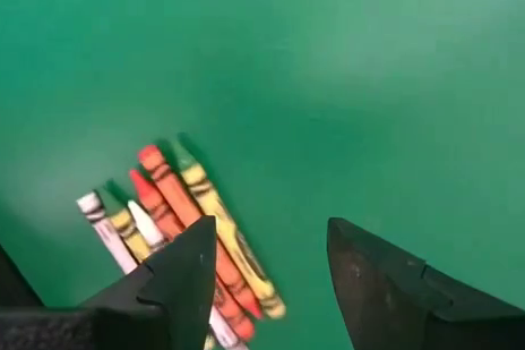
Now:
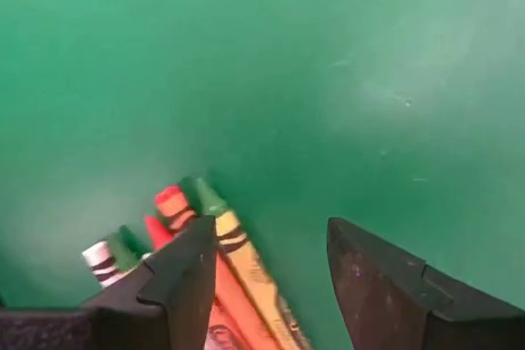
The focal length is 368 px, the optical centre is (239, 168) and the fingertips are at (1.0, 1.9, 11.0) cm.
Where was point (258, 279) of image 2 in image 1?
[221, 218]
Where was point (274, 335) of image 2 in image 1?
[233, 261]
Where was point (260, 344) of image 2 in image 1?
[223, 269]
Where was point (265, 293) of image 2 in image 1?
[226, 229]
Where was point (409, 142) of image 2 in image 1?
[345, 101]
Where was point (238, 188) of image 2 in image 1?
[205, 144]
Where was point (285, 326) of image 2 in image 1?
[242, 253]
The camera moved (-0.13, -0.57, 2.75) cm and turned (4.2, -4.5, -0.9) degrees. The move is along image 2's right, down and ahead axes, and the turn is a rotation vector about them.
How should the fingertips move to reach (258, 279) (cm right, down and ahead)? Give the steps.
Match in image 1: (221, 218)
Lens distortion: small
Without the rotation = (221, 218) rotated by (-4.2, 4.5, 0.9) degrees = (249, 246)
Parallax in y = 246 − 279 = -33 px
Pixels from centre = 246 − 168 = 78 px
Depth = (focal length × move down − pixels from centre × move ahead) ÷ parallax = (368 × (-0.57) − 78 × 2.75) ÷ (-33) = (-209.76 − 214.5) ÷ (-33) = -424.26 ÷ (-33) = 12.9 cm
Right of the camera = (x − centre x) × depth ÷ focal length = (258 − 239) × 12.9 ÷ 368 = 0.7 cm
Down from the camera = (y − centre y) × depth ÷ focal length = (279 − 168) × 12.9 ÷ 368 = 3.9 cm
Offset = (right, down, depth) − fingertips = (0.7, 3.9, 12.9) − (1.0, 1.9, 11.0) = (-0.3, 2.0, 1.9) cm
If I closed now, would that point be between the fingertips? no
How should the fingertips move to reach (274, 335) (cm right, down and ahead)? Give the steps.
Match in image 1: (233, 261)
Lens distortion: small
Without the rotation = (233, 261) rotated by (-4.2, 4.5, 0.9) degrees = (260, 291)
Parallax in y = 291 − 335 = -44 px
Pixels from centre = 291 − 168 = 123 px
Depth = (focal length × move down − pixels from centre × move ahead) ÷ parallax = (368 × (-0.57) − 123 × 2.75) ÷ (-44) = (-209.76 − 338.25) ÷ (-44) = -548.01 ÷ (-44) = 12.5 cm
Right of the camera = (x − centre x) × depth ÷ focal length = (274 − 239) × 12.5 ÷ 368 = 1.2 cm
Down from the camera = (y − centre y) × depth ÷ focal length = (335 − 168) × 12.5 ÷ 368 = 5.7 cm
Offset = (right, down, depth) − fingertips = (1.2, 5.7, 12.5) − (1.0, 1.9, 11.0) = (0.2, 3.8, 1.5) cm
If I closed now, would that point be between the fingertips? no
